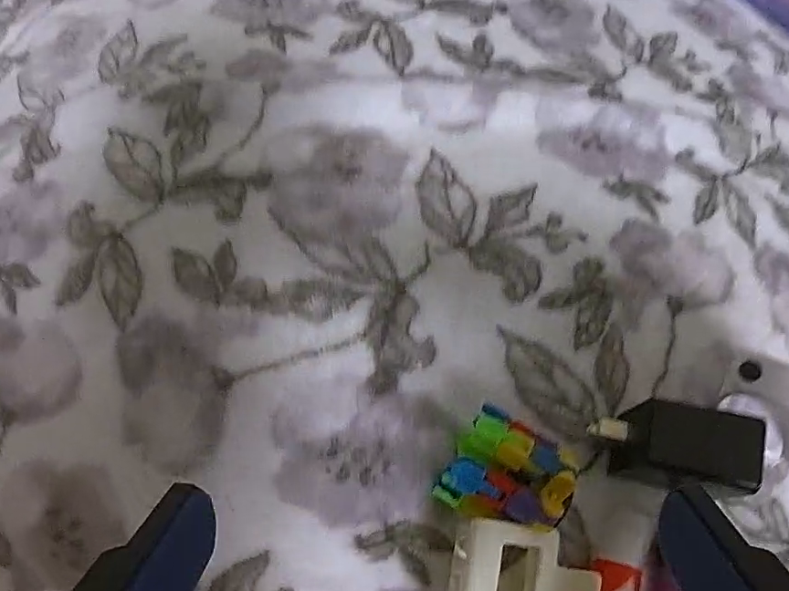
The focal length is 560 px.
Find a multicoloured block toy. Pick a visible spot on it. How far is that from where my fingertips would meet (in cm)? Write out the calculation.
Where the fingertips would meet: pixel (432, 479), depth ~ 13.1 cm
Multicoloured block toy: pixel (509, 470), depth ~ 18.0 cm
Forward = object depth - fingertip depth = 18.0 - 13.1 = 4.9 cm
Right of the fingertips ~ 2.5 cm
Down from the fingertips ~ 1.0 cm
Distance = sqrt(forward**2 + right**2 + down**2) = sqrt(4.9**2 + 2.5**2 + 1.0**2) = 5.6 cm
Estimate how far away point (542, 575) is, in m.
0.17
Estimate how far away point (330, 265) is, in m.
0.23
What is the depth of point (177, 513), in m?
0.09
